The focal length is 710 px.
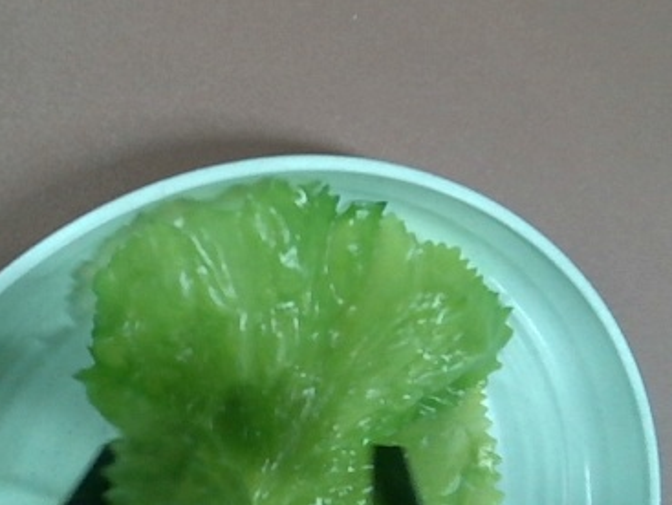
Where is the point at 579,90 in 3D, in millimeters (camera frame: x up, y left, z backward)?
(45, -68, -201)

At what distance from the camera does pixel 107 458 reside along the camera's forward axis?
148 mm

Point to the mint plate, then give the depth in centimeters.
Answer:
(585, 377), 19.1 centimeters

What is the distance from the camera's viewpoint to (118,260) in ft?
0.474

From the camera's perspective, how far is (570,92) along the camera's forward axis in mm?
200

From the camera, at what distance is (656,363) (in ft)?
0.725

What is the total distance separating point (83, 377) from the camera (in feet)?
0.483

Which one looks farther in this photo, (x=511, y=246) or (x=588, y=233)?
(x=588, y=233)

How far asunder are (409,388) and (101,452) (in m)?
0.071

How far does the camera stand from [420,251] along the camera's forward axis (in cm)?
16.8

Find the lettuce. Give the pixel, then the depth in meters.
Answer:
[275, 377], 0.157 meters

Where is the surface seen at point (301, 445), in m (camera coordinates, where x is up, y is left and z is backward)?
(-0.044, 0.008, -0.162)

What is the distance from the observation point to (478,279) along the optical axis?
17.2 centimetres

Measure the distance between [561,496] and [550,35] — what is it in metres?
0.127

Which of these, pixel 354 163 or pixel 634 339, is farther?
pixel 634 339

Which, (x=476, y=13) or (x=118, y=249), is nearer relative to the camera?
(x=118, y=249)

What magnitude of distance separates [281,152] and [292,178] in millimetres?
26

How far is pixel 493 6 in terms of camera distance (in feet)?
0.619

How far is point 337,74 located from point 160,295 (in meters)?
0.071
